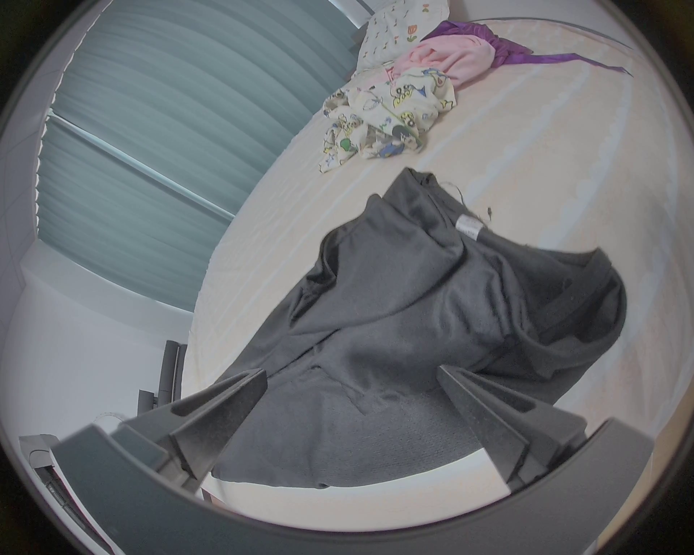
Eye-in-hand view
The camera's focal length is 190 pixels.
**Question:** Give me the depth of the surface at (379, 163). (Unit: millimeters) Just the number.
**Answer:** 239

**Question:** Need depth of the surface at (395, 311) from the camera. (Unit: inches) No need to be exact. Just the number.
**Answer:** 5

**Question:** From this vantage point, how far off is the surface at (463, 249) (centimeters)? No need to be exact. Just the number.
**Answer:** 10

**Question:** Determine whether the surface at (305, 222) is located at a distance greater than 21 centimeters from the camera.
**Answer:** Yes.

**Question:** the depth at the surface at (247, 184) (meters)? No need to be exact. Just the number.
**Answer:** 1.30

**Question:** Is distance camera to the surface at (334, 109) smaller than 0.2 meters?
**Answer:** No.

